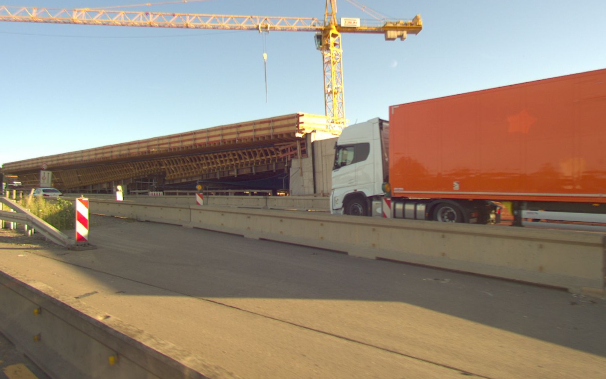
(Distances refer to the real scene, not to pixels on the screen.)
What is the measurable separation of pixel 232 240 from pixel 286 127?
17064 millimetres

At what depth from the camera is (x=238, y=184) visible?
125 ft

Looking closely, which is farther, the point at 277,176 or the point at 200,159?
the point at 200,159

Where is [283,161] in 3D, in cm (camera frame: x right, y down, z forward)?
(-151, -206, 3034)

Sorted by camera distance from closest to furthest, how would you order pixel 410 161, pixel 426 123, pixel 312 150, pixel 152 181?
pixel 410 161
pixel 426 123
pixel 312 150
pixel 152 181

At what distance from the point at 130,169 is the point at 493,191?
41453mm

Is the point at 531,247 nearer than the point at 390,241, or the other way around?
the point at 531,247

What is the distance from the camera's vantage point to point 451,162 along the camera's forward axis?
1219cm

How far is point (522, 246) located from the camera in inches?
233

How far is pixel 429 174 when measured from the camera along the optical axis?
41.9 feet

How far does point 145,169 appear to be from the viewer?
42094mm

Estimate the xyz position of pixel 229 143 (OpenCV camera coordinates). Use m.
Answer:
(-5.70, -3.46, 31.01)

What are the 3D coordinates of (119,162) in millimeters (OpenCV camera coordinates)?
(-20200, -2864, 43827)

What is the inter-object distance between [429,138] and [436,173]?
1119 mm

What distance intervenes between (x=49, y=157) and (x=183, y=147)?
3036 centimetres

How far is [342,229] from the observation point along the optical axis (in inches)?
340

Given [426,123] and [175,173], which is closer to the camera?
[426,123]

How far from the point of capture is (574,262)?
5.40 metres

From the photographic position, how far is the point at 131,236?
11964 millimetres

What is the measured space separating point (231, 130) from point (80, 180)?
34948 mm

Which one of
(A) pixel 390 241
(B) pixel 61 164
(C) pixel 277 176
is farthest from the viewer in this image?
(B) pixel 61 164

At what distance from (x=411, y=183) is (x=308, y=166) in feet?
47.2

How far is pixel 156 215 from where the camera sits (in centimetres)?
1620
